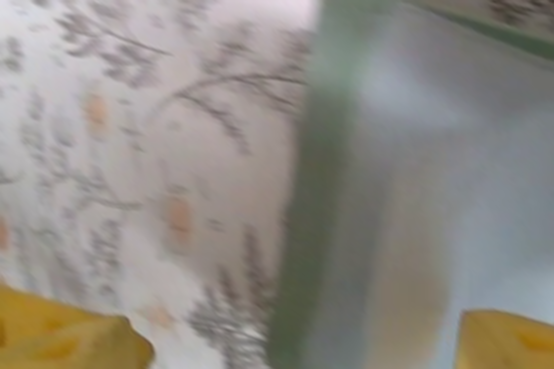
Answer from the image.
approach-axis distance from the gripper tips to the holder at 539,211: 3.6 centimeters
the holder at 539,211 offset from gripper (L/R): 4.7 centimeters right
